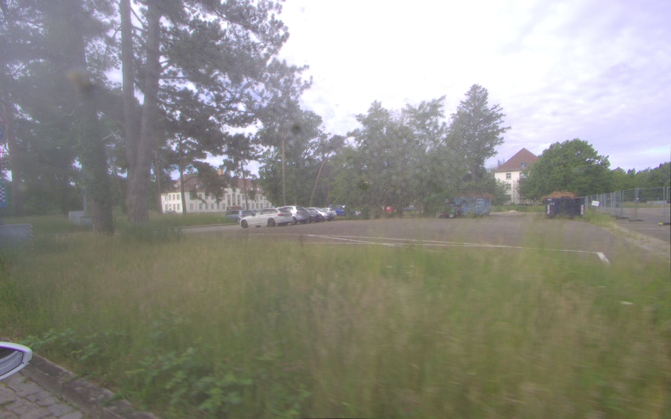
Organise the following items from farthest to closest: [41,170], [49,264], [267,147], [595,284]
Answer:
[41,170] → [267,147] → [49,264] → [595,284]

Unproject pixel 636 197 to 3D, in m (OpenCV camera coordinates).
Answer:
(19.24, -1.13, 21.94)

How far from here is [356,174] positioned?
30332 mm

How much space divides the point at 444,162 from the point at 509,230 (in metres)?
12.0

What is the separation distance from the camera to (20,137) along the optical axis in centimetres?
3337

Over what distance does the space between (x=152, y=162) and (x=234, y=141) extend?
175 inches

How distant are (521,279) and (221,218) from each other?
35863 millimetres

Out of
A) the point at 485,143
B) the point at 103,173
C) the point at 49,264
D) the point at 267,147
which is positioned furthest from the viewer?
the point at 485,143

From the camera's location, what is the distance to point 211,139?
57.6 feet

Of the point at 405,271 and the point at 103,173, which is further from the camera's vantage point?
the point at 103,173

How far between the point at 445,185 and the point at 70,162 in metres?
39.6

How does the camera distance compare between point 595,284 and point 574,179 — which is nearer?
point 595,284

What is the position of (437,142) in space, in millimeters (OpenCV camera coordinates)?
(8271, -5736, 27860)

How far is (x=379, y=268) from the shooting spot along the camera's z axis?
16.3ft

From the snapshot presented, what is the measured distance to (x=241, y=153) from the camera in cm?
1929

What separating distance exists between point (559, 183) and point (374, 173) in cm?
5104

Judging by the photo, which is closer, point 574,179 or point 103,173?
point 103,173

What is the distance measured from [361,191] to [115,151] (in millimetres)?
53550

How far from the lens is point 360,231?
16.1 m

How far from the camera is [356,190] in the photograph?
98.5 ft

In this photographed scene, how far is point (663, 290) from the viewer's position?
10.2ft

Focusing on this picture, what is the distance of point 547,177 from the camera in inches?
2758

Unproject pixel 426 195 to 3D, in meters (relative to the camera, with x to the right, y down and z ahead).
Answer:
(8.19, -1.80, 30.93)
